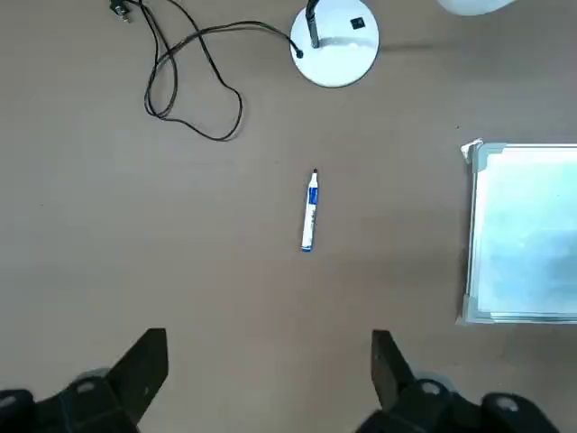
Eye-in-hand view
> gripper axis vs the marker: inside 3.5 cm?
No
> What's the remaining forward stroke to the marker (centimeters)? Leave out the unit.
43.0
